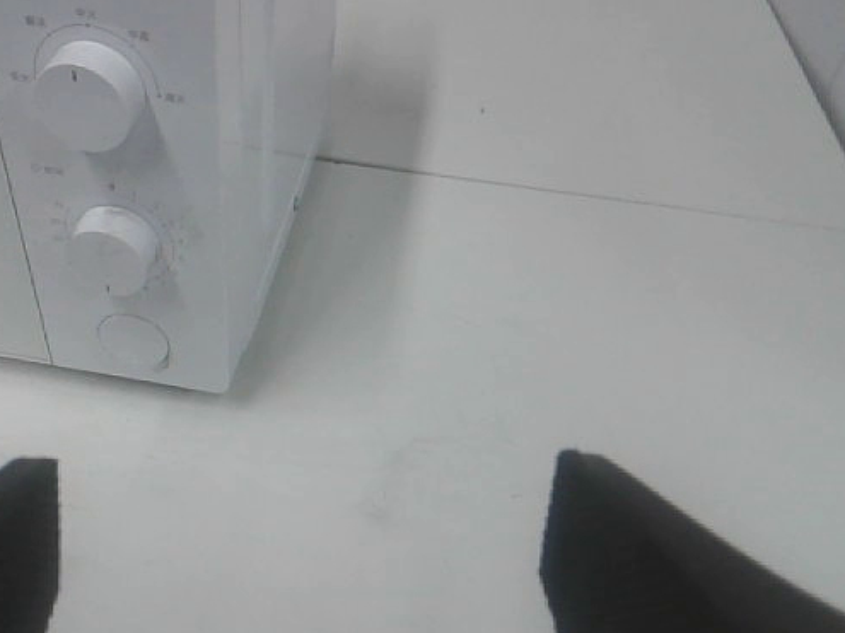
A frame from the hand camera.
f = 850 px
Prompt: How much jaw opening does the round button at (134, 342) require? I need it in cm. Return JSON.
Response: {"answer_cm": 3.4}

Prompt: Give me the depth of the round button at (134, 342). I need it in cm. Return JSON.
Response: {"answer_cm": 41.0}

